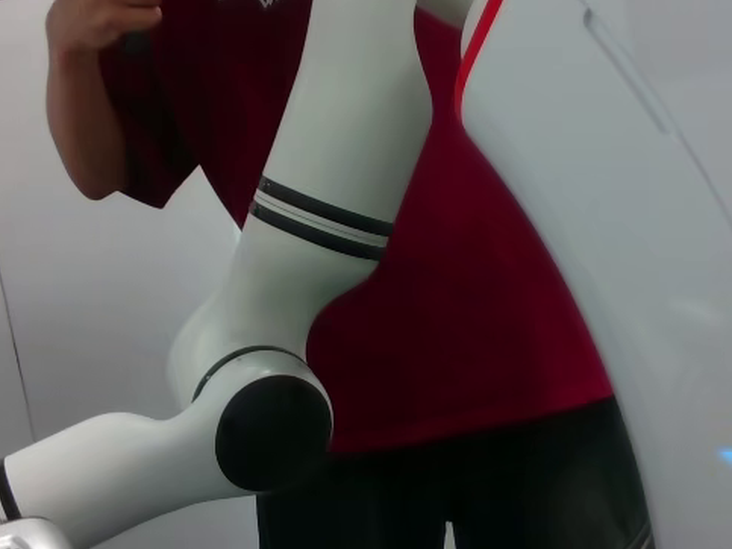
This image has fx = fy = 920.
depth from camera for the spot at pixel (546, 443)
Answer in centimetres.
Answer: 93.1 centimetres
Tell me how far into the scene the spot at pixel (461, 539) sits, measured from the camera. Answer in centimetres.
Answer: 100.8 centimetres
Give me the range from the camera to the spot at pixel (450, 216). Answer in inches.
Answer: 32.6 inches
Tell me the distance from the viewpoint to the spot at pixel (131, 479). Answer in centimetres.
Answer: 46.1 centimetres
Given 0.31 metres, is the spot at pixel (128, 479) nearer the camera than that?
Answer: No
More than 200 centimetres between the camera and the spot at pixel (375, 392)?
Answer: No
